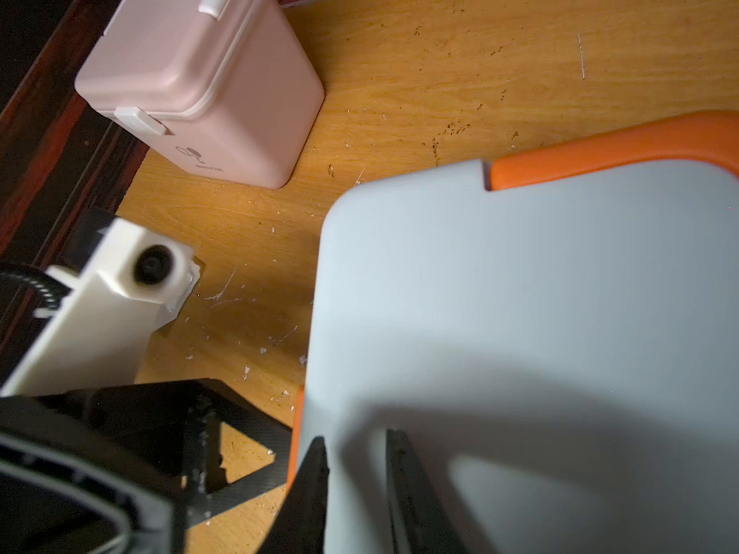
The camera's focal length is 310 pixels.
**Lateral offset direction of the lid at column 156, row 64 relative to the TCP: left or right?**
Left.

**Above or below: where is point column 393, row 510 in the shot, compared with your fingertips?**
Below.

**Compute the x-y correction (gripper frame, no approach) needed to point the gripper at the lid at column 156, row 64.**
Left 0.16 metres, then up 0.12 metres.

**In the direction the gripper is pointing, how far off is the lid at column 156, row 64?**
Approx. 0.23 metres.

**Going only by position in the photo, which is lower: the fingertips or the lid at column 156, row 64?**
The fingertips.

